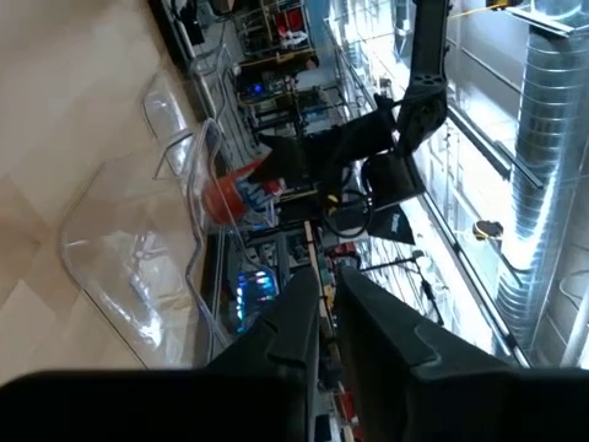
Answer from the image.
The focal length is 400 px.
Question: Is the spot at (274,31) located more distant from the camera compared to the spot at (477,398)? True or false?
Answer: True.

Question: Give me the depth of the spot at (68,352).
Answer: The range from the camera to the spot at (68,352) is 10.3 inches.

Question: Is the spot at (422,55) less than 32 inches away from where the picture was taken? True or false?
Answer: True.

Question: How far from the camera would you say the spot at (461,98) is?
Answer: The scene depth at the spot at (461,98) is 156.5 inches.

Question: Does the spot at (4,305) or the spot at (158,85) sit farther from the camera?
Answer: Of the two, the spot at (4,305) and the spot at (158,85), the farther is the spot at (158,85).

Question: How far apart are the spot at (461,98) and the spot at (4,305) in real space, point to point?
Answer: The real-world distance between the spot at (461,98) and the spot at (4,305) is approximately 171.5 inches.

